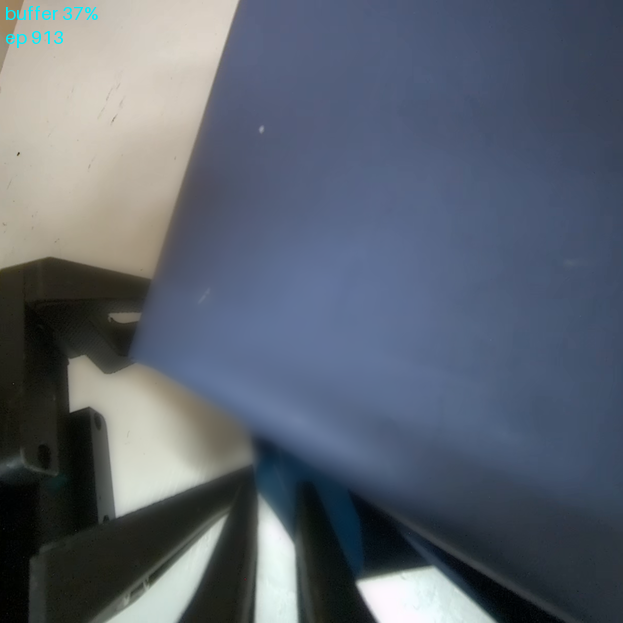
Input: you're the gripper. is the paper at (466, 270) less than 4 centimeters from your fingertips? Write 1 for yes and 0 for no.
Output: 0
